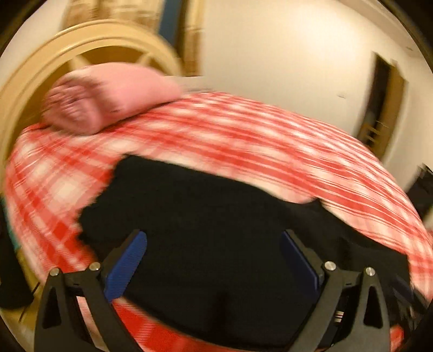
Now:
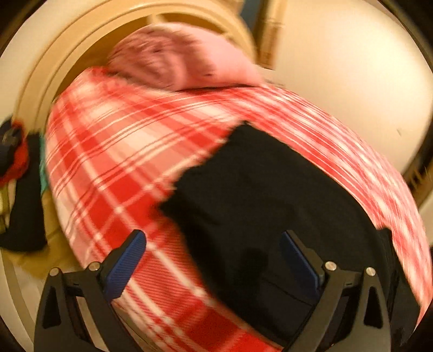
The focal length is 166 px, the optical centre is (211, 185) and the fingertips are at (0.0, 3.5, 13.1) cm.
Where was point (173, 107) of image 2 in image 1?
[90, 152]
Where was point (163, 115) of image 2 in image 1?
[81, 163]
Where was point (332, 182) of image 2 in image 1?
[221, 179]
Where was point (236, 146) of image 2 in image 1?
[121, 178]
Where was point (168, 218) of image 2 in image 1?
[87, 245]
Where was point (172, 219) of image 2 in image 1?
[90, 245]
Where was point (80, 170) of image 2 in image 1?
[33, 223]
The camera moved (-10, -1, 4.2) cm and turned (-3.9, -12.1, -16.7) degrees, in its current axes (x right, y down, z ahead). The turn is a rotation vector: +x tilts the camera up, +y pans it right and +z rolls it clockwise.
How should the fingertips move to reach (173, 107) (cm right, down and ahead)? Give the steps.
Same point in image 1: (90, 152)
Lens distortion: too large to triangulate
Depth by eye ~ 30.3 cm
Right of the camera ~ -7.7 cm
Down from the camera ~ -15.5 cm
Offset = (right, down, depth) - fingertips = (-7.7, -15.5, 30.3) - (0.0, 3.5, 13.1) = (-7.7, -19.0, 17.2) cm
Between the fingers? no
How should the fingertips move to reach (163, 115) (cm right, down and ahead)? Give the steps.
Same point in image 1: (81, 163)
Lens distortion: too large to triangulate
Depth by eye ~ 27.3 cm
Right of the camera ~ -8.8 cm
Down from the camera ~ -12.5 cm
Offset = (right, down, depth) - fingertips = (-8.8, -12.5, 27.3) - (0.0, 3.5, 13.1) = (-8.8, -16.0, 14.2) cm
Between the fingers? no
